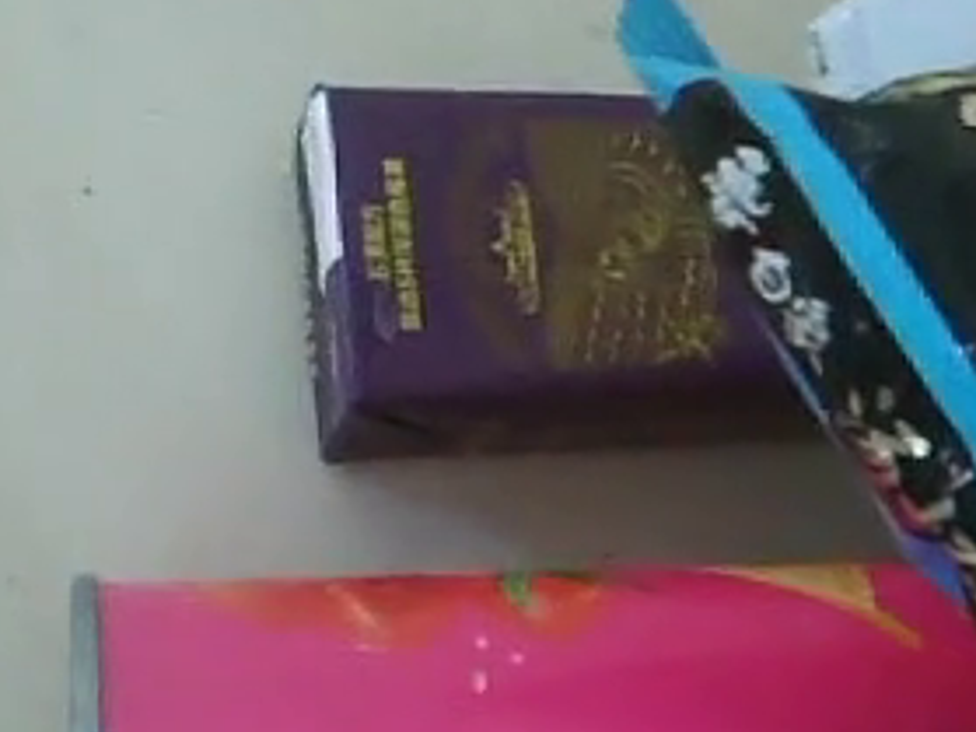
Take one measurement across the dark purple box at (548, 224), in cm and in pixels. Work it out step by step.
Real size ≈ 5.2 cm
Edge pixels: (542, 95), (559, 445)
Size in the image = √((559 - 542)² + (445 - 95)²) = 350 px
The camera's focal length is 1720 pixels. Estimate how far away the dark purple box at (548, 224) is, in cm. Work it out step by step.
Distance = focal length · real size / size in the image = 1720 · 5.2 / 350 = 25.6 cm
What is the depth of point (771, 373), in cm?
25.7
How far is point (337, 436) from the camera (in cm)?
24.9
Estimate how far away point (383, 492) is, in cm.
26.3
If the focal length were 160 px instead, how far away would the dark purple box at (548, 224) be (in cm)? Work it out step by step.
Distance = focal length · real size / size in the image = 160 · 5.2 / 350 = 2.4 cm
